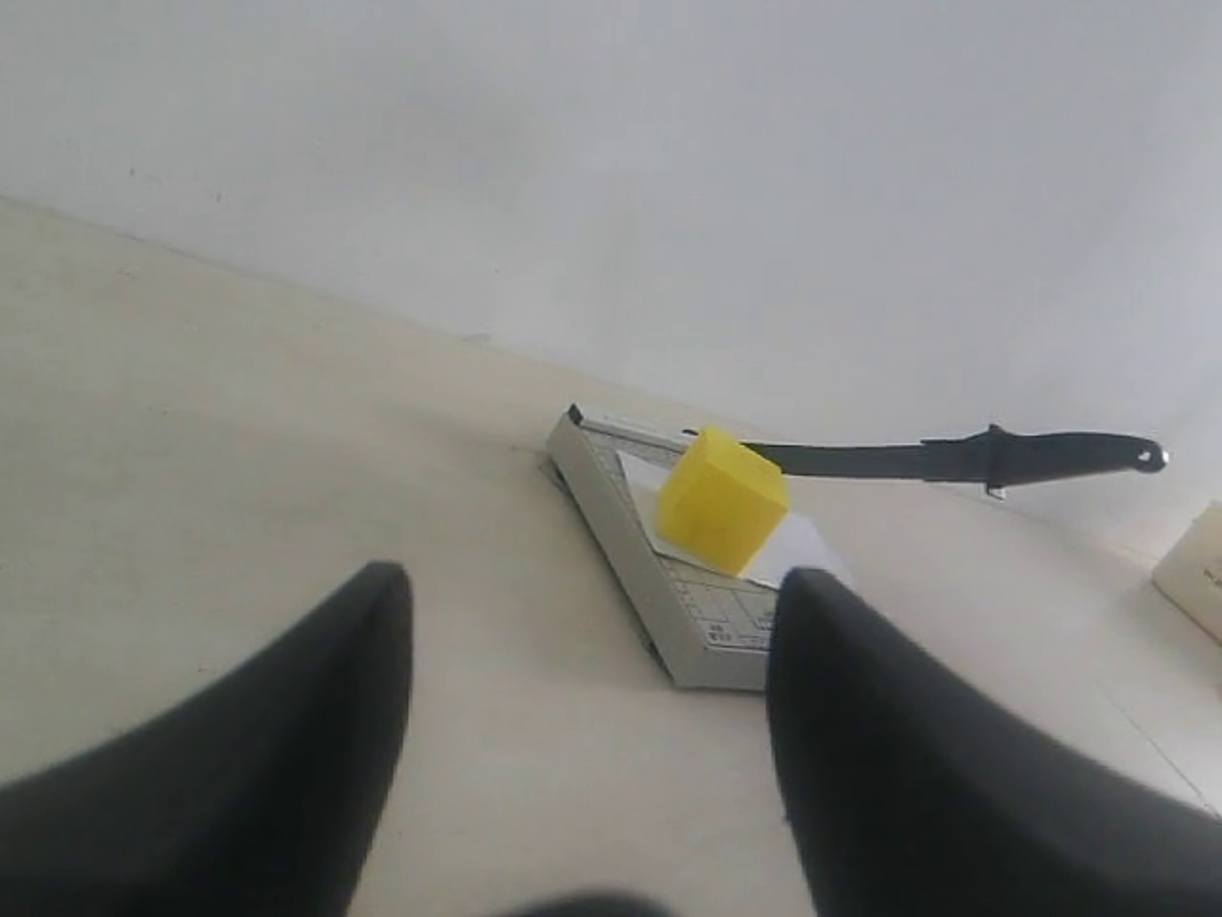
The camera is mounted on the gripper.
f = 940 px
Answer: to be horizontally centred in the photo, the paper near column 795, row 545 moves left.
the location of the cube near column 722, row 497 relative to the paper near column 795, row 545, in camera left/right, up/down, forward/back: 6.5 cm to the left, 4.3 cm up and 10.6 cm back
